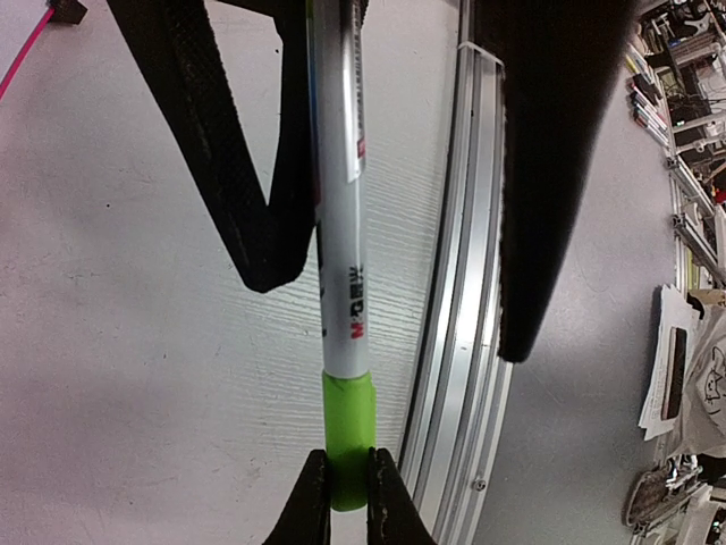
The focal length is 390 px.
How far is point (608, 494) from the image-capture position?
0.383 meters

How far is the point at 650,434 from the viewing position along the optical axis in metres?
0.427

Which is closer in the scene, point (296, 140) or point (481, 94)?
point (296, 140)

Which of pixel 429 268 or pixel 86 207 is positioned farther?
pixel 429 268

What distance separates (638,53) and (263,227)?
2.938 feet

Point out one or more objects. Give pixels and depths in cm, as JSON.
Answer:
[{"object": "green cap", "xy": [348, 436], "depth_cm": 8.2}, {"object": "white marker", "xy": [338, 193], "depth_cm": 7.3}]

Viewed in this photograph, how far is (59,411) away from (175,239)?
138 millimetres

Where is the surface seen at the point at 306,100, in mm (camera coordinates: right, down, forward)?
(-10, -36, 78)

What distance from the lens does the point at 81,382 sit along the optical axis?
0.630ft

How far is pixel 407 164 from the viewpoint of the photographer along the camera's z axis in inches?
11.94

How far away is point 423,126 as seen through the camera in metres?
0.315

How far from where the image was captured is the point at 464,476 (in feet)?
0.927

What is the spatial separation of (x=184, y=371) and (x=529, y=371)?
0.291m

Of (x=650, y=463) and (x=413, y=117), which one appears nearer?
(x=413, y=117)

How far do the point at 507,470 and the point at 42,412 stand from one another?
37.8 centimetres

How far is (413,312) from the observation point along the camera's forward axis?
29.1 cm

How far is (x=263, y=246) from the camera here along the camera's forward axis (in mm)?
72

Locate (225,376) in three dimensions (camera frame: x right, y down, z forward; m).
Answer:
(-0.082, 0.070, 0.230)
